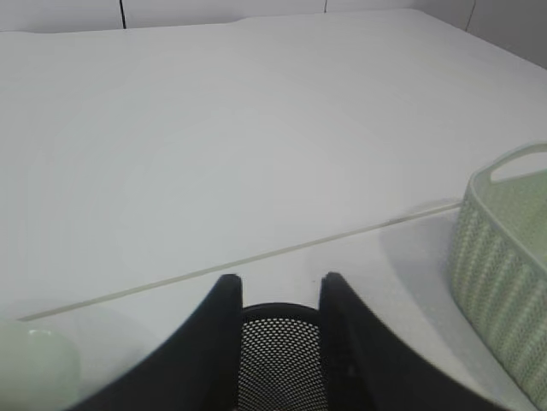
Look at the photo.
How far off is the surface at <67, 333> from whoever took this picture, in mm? About 272 millimeters from the camera.
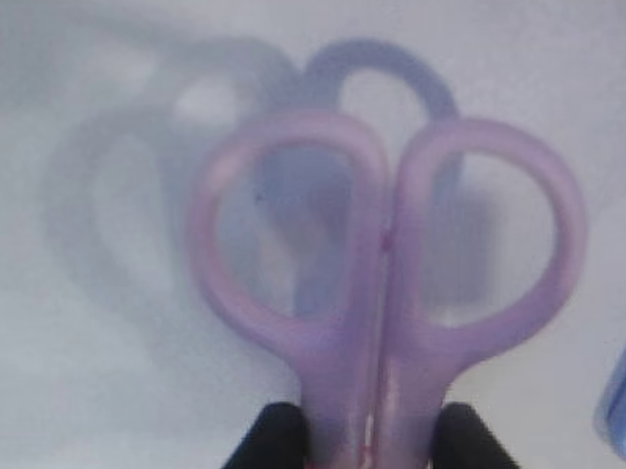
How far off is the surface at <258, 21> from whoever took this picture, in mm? About 112 millimeters from the camera.
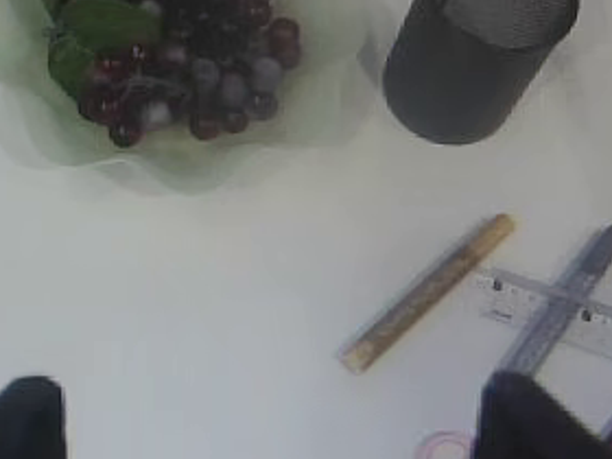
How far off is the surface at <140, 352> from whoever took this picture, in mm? About 553 millimeters from the camera.
